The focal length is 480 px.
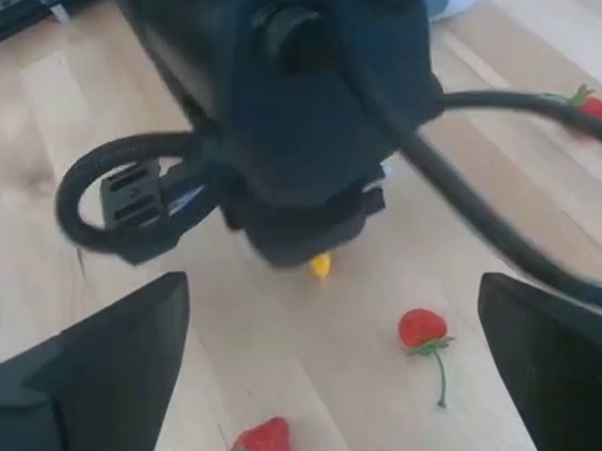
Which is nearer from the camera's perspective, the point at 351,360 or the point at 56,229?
the point at 351,360

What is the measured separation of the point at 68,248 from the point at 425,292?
25.5cm

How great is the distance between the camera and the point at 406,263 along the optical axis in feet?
0.99

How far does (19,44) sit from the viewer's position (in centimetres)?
47.3

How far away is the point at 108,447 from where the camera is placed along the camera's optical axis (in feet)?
0.23

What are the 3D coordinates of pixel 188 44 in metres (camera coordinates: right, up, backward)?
(-0.029, 0.046, -0.119)

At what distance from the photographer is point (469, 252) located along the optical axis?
0.30 metres

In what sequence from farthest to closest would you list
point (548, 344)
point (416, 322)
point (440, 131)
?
point (440, 131) > point (416, 322) > point (548, 344)

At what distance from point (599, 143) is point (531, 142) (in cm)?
4.2

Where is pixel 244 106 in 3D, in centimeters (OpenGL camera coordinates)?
(-1.4, 2.9, -11.7)

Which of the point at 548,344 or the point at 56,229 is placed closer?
the point at 548,344

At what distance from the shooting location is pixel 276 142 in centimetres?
12.9

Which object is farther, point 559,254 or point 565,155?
point 565,155

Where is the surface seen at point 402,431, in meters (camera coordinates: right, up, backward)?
(0.055, -0.111, -0.259)

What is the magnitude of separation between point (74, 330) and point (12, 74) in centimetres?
48.1

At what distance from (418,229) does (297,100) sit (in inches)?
8.12

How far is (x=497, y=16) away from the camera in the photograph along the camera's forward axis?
382mm

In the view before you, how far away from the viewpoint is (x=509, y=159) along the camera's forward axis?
32.2 centimetres

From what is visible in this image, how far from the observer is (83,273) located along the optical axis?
339mm

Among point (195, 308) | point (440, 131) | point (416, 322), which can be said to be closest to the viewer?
point (416, 322)

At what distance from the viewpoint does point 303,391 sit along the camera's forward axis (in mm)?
277

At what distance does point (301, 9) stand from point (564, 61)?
322mm

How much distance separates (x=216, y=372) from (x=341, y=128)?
0.667 feet
